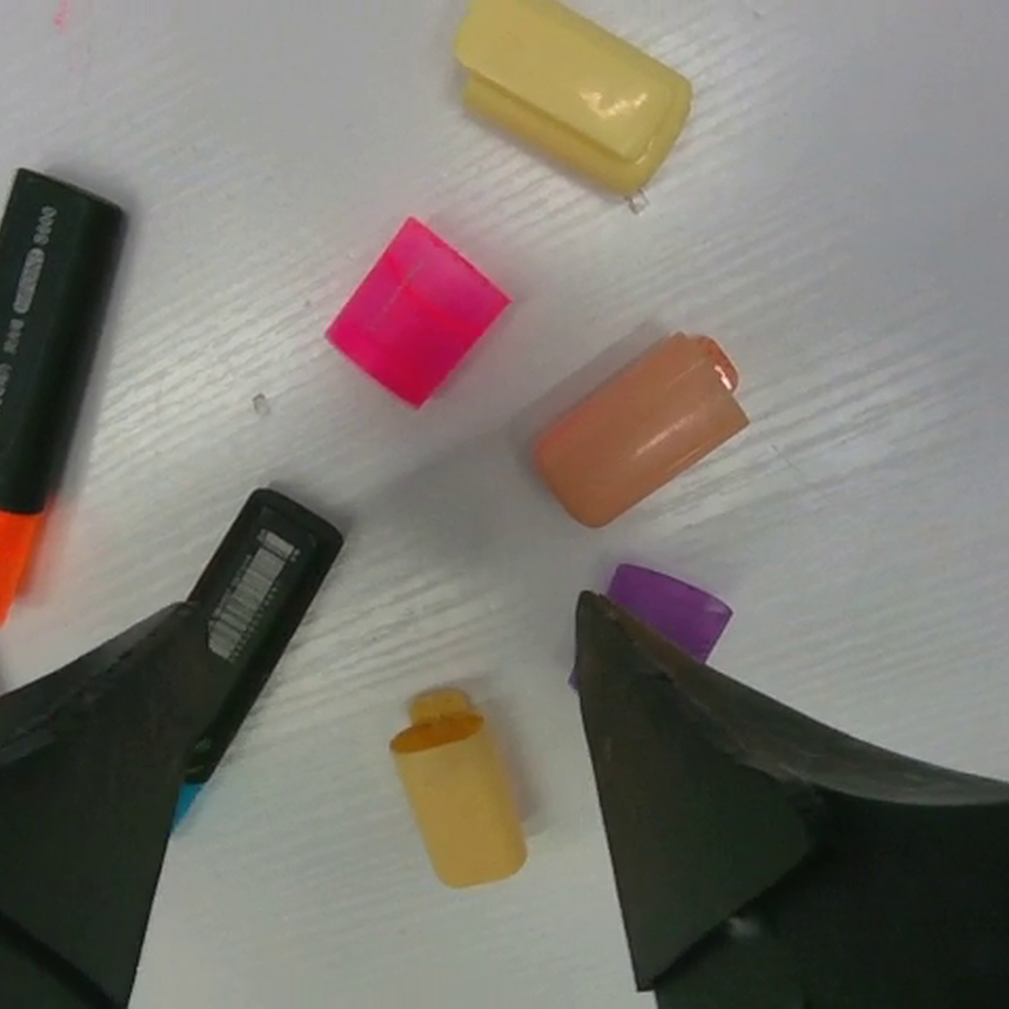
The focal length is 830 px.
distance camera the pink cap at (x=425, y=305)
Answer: 6.7 inches
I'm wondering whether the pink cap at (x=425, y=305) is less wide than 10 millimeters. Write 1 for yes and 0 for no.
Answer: 0
